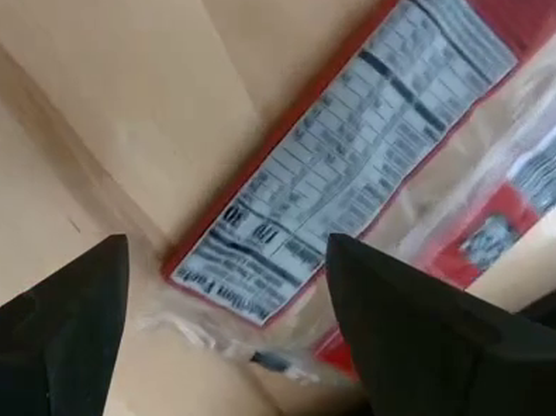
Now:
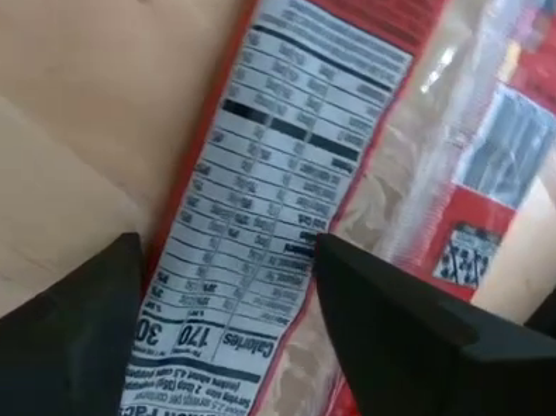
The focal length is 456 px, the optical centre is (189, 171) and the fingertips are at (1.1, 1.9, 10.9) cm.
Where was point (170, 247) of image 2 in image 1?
[277, 153]
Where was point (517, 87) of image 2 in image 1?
out of view
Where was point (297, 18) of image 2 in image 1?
[444, 1]
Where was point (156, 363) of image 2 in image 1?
[230, 245]
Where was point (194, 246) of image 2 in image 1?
[298, 158]
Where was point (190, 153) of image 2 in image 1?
[322, 84]
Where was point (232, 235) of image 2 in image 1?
[329, 160]
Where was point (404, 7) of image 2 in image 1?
[528, 18]
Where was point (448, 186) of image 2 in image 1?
[500, 179]
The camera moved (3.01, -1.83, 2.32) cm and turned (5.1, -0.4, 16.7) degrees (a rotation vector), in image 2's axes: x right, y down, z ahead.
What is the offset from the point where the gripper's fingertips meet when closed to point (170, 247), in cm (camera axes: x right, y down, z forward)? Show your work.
Match in image 1: (277, 153)
Lens distortion: small
Corrected for the turn = (277, 153) rotated by (-5.1, 0.4, -16.7) degrees = (277, 168)
Parallax in x = 277 - 170 = 107 px
Pixels from centre = 277 - 189 = 88 px
Depth = (focal length · move right - pixels from centre · move ahead) / parallax = (456 · 3.01 - 88 · 2.32) / 107 = (1372.56 - 204.16) / 107 = 1168.4 / 107 = 10.9 cm
Right of the camera = (x - centre x) · depth / focal length = (170 - 189) · 10.9 / 456 = -0.5 cm
Down from the camera = (y - centre y) · depth / focal length = (247 - 171) · 10.9 / 456 = 1.8 cm
Offset = (right, down, depth) - fingertips = (-0.5, 1.8, 10.9) - (1.1, 1.9, 10.9) = (-1.6, -0.1, 0.0) cm
Between the fingers? yes
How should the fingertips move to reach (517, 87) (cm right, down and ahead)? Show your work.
Match in image 1: out of view, so can't triangulate
Depth by eye ≈ 12.6 cm
Right of the camera ≈ 9.2 cm
Down from the camera ≈ -2.4 cm
Offset = (right, down, depth) - fingertips = (9.2, -2.4, 12.6) - (1.1, 1.9, 10.9) = (8.1, -4.3, 1.7) cm
Between the fingers? no
